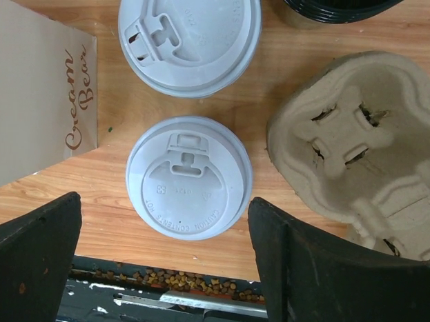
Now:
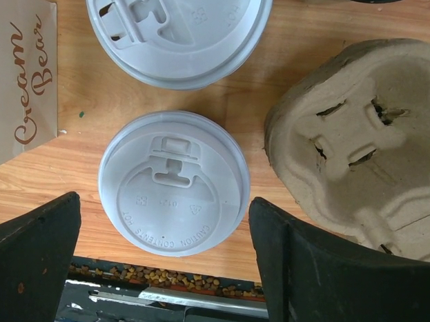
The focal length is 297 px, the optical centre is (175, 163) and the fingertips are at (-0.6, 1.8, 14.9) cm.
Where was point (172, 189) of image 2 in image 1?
[186, 179]
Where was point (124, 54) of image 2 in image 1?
[147, 69]
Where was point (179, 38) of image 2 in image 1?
[189, 56]
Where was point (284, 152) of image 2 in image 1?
[282, 149]
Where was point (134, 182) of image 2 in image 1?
[155, 174]
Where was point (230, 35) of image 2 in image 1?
[228, 52]
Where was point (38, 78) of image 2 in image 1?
[83, 96]
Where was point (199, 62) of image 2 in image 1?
[205, 73]
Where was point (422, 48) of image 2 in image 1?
[388, 57]
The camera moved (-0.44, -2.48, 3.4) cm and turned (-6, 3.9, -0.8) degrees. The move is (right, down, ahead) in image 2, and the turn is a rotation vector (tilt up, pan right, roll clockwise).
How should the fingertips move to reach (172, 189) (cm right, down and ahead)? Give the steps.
In image 1: (186, 179)
Lens distortion: small
Without the rotation = (186, 179) rotated by (6, -3.9, 0.8) degrees = (166, 148)
Parallax in y = 148 - 189 = -41 px
Pixels from centre = 148 - 163 = -15 px
Depth = (focal length * move down - pixels from centre * move ahead) / parallax = (297 * (-2.48) - (-15) * 3.4) / (-41) = (-736.56 - (-51)) / (-41) = -685.56 / (-41) = 16.7 cm
Right of the camera = (x - centre x) * depth / focal length = (172 - 175) * 16.7 / 297 = -0.2 cm
Down from the camera = (y - centre y) * depth / focal length = (189 - 163) * 16.7 / 297 = 1.5 cm
From the fingertips = (right, down, depth) - fingertips = (-0.2, 1.5, 16.7) - (-0.6, 1.8, 14.9) = (0.4, -0.3, 1.8) cm
Between the fingers? maybe
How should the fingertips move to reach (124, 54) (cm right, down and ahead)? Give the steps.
In image 1: (147, 69)
Lens distortion: small
Without the rotation = (147, 69) rotated by (6, -3.9, 0.8) degrees = (126, 32)
Parallax in y = 32 - 54 = -22 px
Pixels from centre = 32 - 163 = -131 px
Depth = (focal length * move down - pixels from centre * move ahead) / parallax = (297 * (-2.48) - (-131) * 3.4) / (-22) = (-736.56 - (-445.4)) / (-22) = -291.16 / (-22) = 13.2 cm
Right of the camera = (x - centre x) * depth / focal length = (124 - 175) * 13.2 / 297 = -2.3 cm
Down from the camera = (y - centre y) * depth / focal length = (54 - 163) * 13.2 / 297 = -4.8 cm
From the fingertips = (right, down, depth) - fingertips = (-2.3, -4.8, 13.2) - (-0.6, 1.8, 14.9) = (-1.7, -6.6, -1.7) cm
Between the fingers? no
